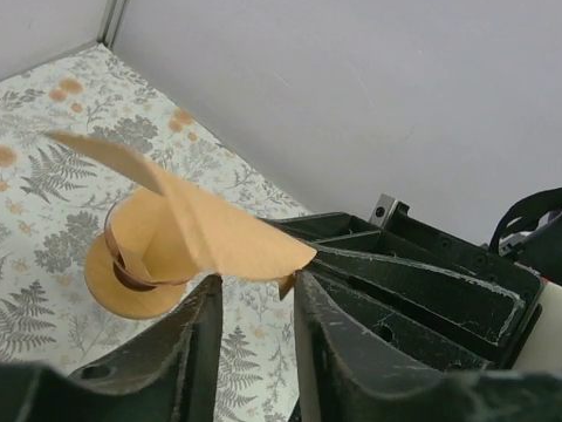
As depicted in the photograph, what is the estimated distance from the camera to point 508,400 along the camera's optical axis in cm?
3.2

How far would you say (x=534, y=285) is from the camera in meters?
0.189

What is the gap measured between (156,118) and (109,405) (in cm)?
90.6

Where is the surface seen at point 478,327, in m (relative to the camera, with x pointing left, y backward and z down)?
(-0.080, -0.187, 0.047)

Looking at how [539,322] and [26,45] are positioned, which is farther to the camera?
[26,45]

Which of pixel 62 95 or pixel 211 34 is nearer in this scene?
pixel 62 95

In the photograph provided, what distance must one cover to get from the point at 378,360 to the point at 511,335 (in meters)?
0.132

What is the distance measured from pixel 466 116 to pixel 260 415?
0.598 m

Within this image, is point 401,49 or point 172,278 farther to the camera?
point 401,49

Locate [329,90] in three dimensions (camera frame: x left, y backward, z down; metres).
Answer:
(-0.091, -0.874, -0.226)

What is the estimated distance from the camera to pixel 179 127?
36.23 inches

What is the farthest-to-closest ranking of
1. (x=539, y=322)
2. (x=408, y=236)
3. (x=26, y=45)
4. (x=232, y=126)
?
(x=232, y=126), (x=26, y=45), (x=408, y=236), (x=539, y=322)

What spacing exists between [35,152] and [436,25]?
672 millimetres

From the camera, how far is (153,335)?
0.090 metres

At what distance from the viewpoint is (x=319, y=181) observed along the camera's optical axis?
39.03 inches

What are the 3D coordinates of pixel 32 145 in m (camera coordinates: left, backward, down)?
(0.398, -0.715, -0.104)

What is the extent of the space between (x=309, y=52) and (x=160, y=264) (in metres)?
0.522

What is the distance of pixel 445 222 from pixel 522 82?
0.301 metres

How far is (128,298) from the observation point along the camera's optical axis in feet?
1.636

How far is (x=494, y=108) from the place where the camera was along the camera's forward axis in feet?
2.575

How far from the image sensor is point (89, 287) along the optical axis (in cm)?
48.7

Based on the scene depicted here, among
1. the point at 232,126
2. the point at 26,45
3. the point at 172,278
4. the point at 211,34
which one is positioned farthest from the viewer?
the point at 232,126

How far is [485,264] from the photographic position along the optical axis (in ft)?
0.673
